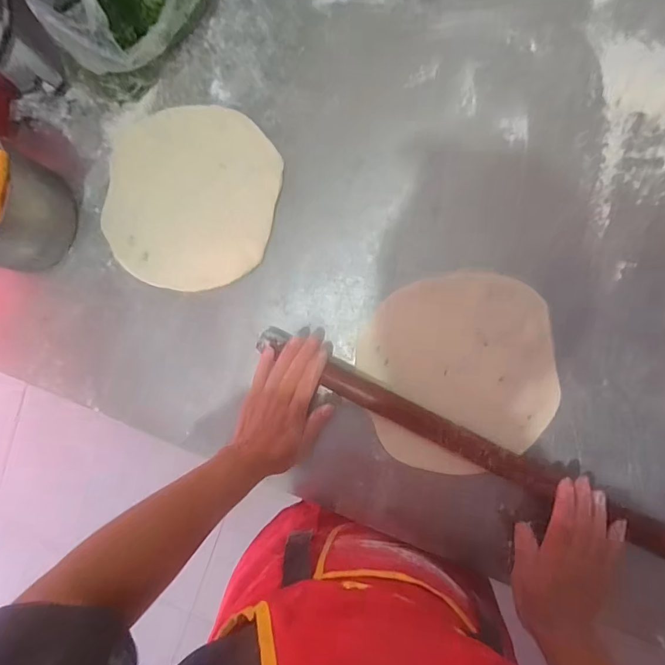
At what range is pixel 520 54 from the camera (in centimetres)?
47.3

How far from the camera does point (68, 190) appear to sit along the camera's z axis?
0.539 meters

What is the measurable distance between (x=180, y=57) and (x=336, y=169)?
0.234 metres

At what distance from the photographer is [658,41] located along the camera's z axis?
18.18 inches

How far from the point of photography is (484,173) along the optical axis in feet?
1.559

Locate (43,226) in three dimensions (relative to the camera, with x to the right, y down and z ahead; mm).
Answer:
(-353, -125, 514)

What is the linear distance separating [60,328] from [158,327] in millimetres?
130

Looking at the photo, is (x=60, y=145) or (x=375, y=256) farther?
(x=60, y=145)

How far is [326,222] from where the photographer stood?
1.609 feet

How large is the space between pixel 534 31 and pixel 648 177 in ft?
0.630

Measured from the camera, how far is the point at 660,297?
44.6 centimetres

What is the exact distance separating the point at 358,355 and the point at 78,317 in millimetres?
358

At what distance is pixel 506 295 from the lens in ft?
1.480

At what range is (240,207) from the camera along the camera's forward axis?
0.503 meters

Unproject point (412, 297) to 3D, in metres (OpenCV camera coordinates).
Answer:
(0.088, -0.035, 0.468)

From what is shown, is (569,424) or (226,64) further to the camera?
(226,64)

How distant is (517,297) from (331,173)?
248 millimetres

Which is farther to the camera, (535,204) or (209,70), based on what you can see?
(209,70)

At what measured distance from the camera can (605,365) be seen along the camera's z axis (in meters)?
0.448

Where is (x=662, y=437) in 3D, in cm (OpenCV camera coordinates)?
(35.4, 11.6, 43.8)

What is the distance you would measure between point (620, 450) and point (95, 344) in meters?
0.623
